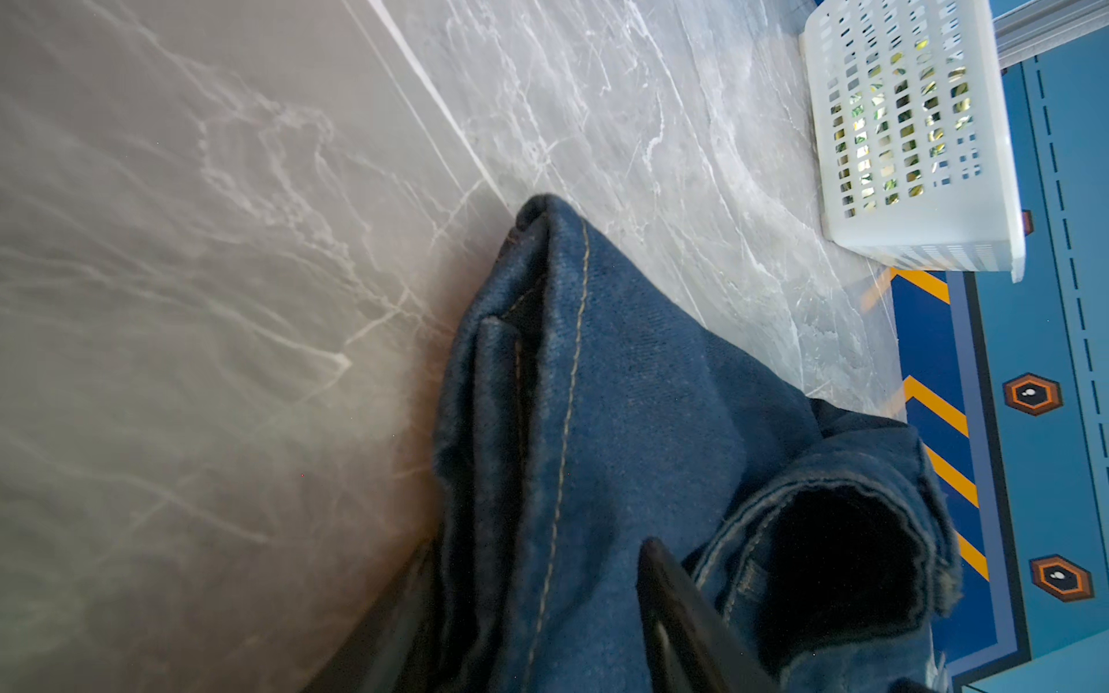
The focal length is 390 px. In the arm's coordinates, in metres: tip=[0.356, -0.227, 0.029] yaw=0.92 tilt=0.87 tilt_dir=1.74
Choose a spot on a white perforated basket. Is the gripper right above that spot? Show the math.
White perforated basket: at (914, 148)
Going straight down, the gripper lands at: (537, 564)
Offset right in the picture: about 0.310 m
Offset up in the picture: about 0.199 m
Picture right, in the arm's axes = (cos(yaw), sin(yaw)) = (cos(0.92), sin(0.92)) = (0.606, 0.796)
Picture up, in the arm's axes = (-sin(yaw), cos(yaw)) = (-0.796, 0.606)
Move = offset right * picture right + offset up * picture up = 0.310 * (0.606, 0.796) + 0.199 * (-0.796, 0.606) = (0.029, 0.367) m
New position = tip + move = (0.356, -0.227) + (0.029, 0.367) = (0.385, 0.140) m
Length of the move = sqrt(0.029^2 + 0.367^2) = 0.368 m
Lined up (within 0.02 m)? 0.368 >= 0.02, so no
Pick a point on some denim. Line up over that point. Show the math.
Denim: at (618, 431)
Going straight down, the gripper lands at: (537, 564)
Offset right in the picture: about 0.035 m
Offset up in the picture: about 0.027 m
Picture right, in the arm's axes = (cos(yaw), sin(yaw)) = (cos(0.92), sin(0.92)) = (0.606, 0.796)
Picture up, in the arm's axes = (-sin(yaw), cos(yaw)) = (-0.796, 0.606)
Move = offset right * picture right + offset up * picture up = 0.035 * (0.606, 0.796) + 0.027 * (-0.796, 0.606) = (0.000, 0.044) m
New position = tip + move = (0.356, -0.227) + (0.000, 0.044) = (0.356, -0.183) m
Length of the move = sqrt(0.000^2 + 0.044^2) = 0.044 m
Lined up before the move (within 0.02 m)? 0.044 >= 0.02, so no
